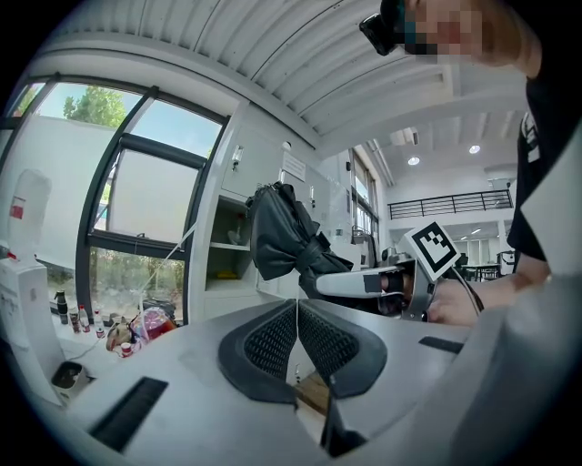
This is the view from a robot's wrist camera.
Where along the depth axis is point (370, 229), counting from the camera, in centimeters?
Roughly 431.7 centimeters.
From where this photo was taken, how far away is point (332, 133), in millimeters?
1669 millimeters or so.
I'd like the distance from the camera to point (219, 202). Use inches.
Its depth is about 25.1 inches.
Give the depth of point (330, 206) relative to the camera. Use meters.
The camera is 1.178 meters from point (330, 206).
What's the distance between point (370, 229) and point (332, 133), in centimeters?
362.0 centimeters
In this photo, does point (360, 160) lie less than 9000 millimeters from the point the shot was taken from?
yes
